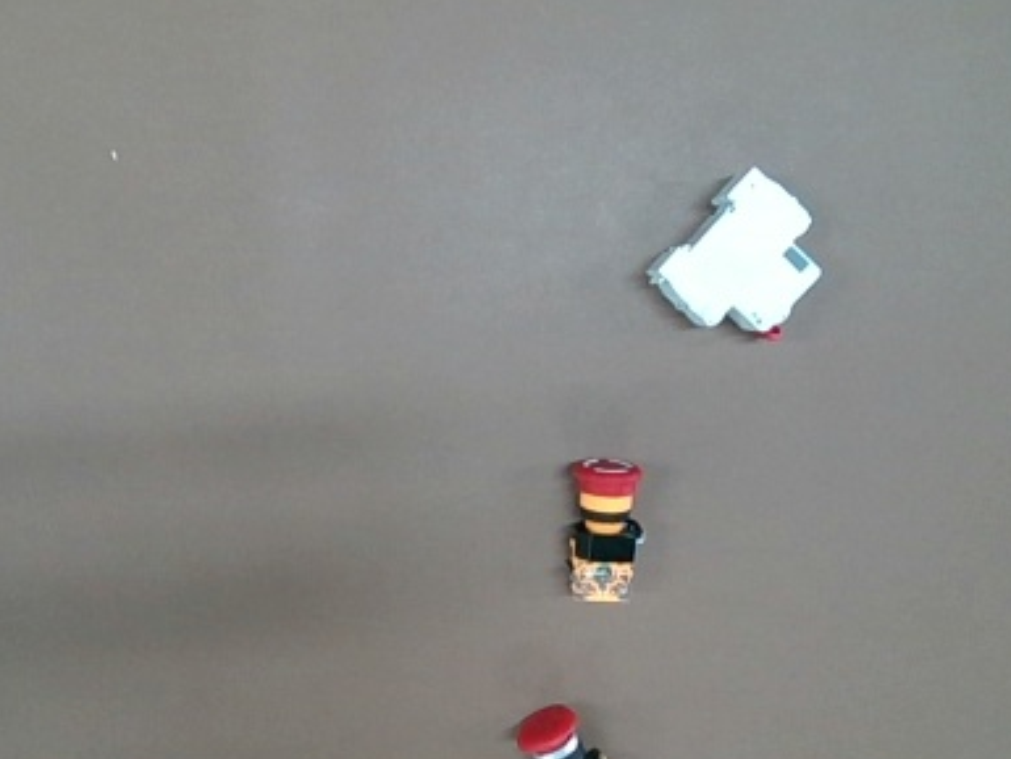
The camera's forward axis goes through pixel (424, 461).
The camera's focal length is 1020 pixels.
Relative to the camera, where is the orange-and-red button? Axes are x right, y down, z forward; units are cm. Answer: [10.3, 3.8, 56.7]
Can you work out the 3D position of the white breaker relative to the camera? Please use x right, y down, z forward and give the numbers in cm. Answer: [16.6, -11.0, 53.5]
